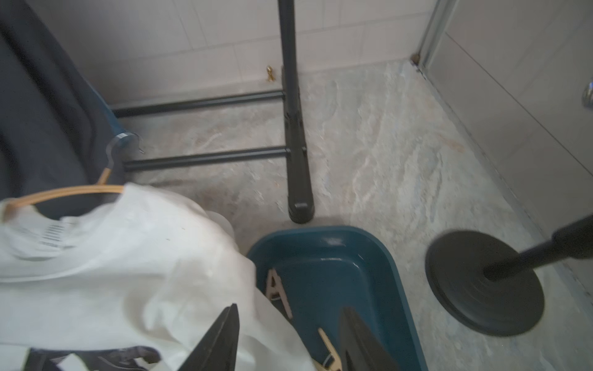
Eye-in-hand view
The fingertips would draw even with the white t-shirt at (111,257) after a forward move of 90 mm.
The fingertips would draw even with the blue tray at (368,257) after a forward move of 134 mm.
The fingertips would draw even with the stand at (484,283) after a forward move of 113 mm.
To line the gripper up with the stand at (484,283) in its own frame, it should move 227 mm right and 103 mm down.
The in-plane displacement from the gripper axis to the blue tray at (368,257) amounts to 97 mm right and 87 mm down.
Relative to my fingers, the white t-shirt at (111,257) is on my left.
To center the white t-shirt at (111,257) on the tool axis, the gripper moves 170 mm left and 49 mm down.
